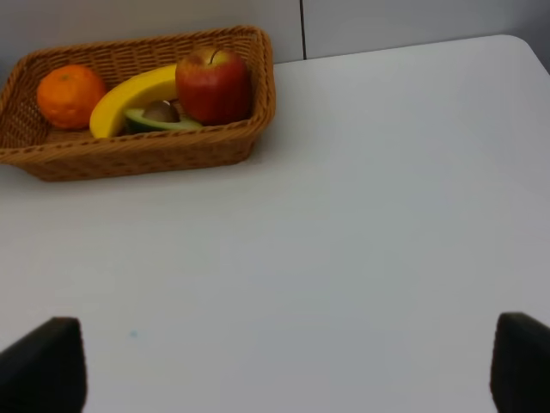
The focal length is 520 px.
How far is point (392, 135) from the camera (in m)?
0.553
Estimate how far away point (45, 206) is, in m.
0.535
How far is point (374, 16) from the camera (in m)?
0.627
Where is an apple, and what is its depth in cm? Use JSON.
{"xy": [213, 85], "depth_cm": 51.2}
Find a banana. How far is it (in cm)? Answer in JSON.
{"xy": [129, 96], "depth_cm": 56.6}
